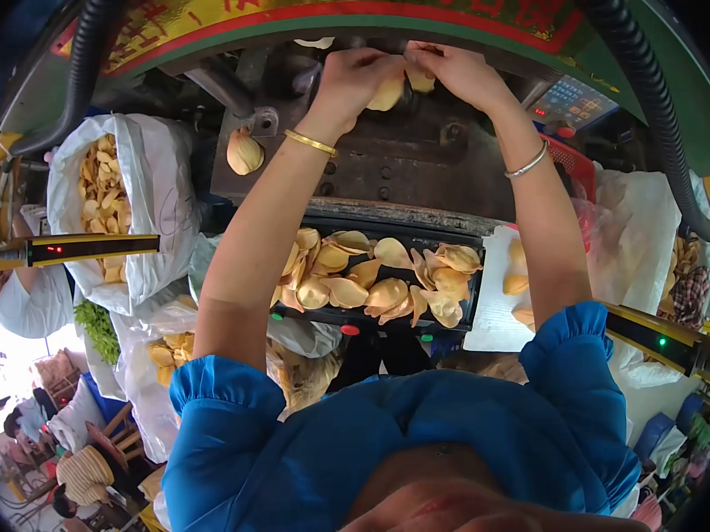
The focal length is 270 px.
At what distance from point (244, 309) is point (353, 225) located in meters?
0.323

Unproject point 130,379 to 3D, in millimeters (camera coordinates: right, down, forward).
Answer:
(-721, 366, 601)

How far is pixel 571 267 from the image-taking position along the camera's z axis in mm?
220

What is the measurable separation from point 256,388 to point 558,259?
12.26 inches

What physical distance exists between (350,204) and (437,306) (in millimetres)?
267

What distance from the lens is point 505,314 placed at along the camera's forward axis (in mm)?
552

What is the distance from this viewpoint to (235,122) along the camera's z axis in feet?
1.308

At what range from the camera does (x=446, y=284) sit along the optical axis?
19.00 inches

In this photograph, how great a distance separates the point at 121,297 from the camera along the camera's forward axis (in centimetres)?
48.5

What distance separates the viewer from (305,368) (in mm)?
797

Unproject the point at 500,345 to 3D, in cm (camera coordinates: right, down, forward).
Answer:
(34.1, 18.3, 55.6)

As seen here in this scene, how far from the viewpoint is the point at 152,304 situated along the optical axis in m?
0.753

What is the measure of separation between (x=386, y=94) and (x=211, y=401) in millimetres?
337

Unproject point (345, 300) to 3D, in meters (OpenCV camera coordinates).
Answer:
(-0.018, 0.066, 0.520)

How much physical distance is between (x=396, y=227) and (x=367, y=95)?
309 mm

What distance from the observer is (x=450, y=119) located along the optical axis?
0.953 ft

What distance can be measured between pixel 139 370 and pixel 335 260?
2.704 ft

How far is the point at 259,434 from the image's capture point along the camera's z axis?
16.9cm
